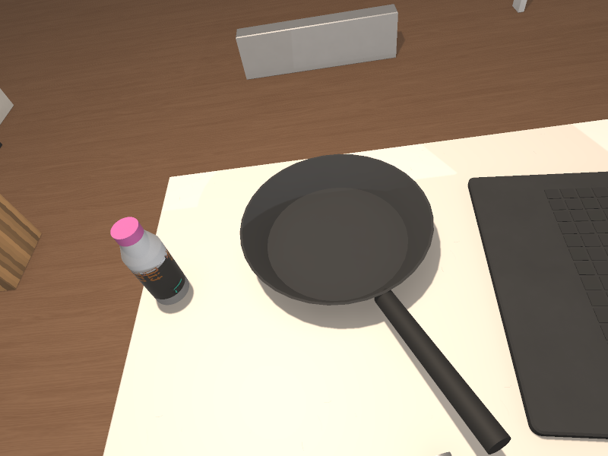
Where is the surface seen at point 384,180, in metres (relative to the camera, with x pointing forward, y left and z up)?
(0.555, -0.111, 0.066)

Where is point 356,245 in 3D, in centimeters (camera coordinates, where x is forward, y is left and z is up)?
(52.0, -6.9, -2.2)

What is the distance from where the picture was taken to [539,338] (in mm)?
408

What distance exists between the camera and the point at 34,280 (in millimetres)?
1510

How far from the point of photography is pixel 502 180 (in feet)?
1.786

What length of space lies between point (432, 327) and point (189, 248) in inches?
13.19

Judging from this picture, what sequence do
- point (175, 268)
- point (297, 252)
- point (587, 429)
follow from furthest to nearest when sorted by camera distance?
point (297, 252) → point (175, 268) → point (587, 429)

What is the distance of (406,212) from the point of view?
0.529 meters

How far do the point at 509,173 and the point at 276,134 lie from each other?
1412mm

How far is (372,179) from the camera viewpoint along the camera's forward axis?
1.856 feet

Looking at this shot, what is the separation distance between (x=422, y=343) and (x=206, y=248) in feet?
1.035

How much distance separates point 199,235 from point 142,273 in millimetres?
134

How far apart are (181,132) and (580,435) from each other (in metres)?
1.942

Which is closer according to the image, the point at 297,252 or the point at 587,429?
the point at 587,429

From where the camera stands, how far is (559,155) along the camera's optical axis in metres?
0.575

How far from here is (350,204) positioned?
1.854 feet

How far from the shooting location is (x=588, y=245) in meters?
0.465

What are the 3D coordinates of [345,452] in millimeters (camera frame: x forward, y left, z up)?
(378, -39, -213)

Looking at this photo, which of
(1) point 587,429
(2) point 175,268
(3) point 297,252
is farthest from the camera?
(3) point 297,252

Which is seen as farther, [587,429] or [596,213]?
[596,213]

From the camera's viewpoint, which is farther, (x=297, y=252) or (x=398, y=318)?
(x=297, y=252)

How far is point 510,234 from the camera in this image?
19.27 inches

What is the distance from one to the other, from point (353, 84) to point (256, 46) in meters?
0.533
